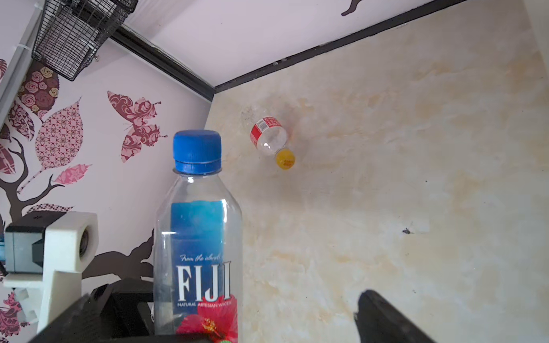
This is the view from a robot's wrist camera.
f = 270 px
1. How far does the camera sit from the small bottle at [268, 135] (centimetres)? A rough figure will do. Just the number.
48
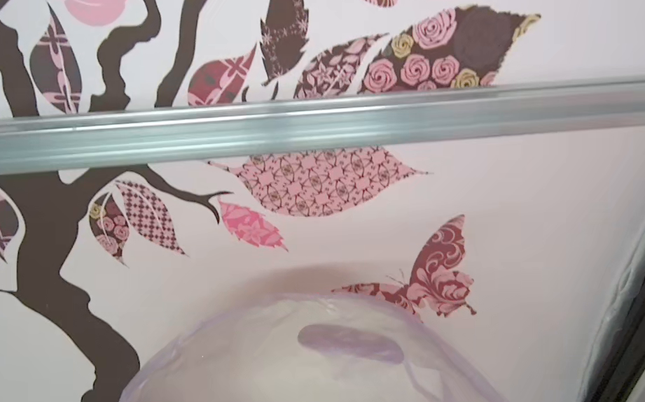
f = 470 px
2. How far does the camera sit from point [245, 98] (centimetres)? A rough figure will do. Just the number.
38
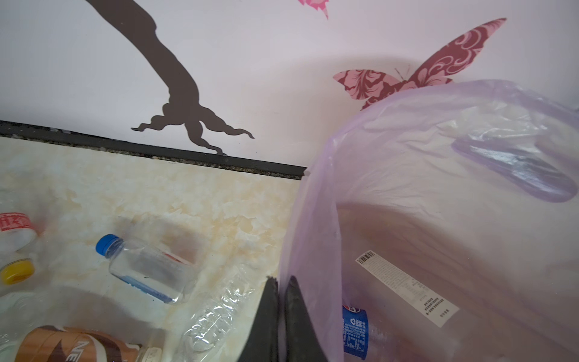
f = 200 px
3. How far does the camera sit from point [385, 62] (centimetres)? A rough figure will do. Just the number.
26
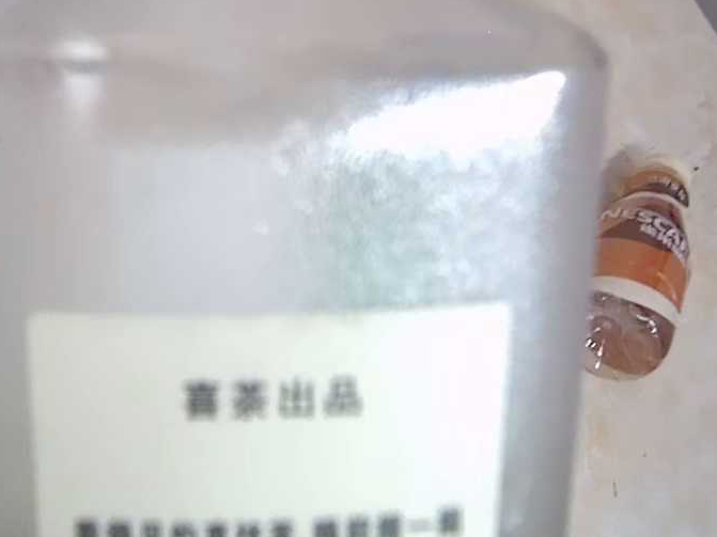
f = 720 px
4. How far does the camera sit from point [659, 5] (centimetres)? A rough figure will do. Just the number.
62
